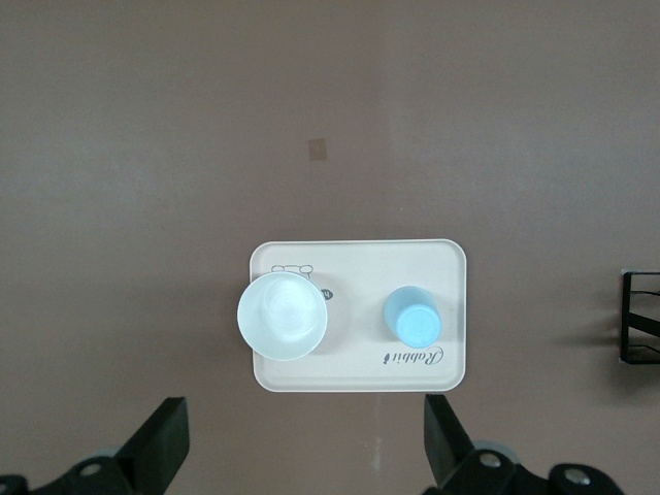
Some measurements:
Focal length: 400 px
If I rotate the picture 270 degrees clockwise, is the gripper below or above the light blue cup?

Below.

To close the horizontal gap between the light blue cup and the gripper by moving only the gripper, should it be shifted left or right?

Right.

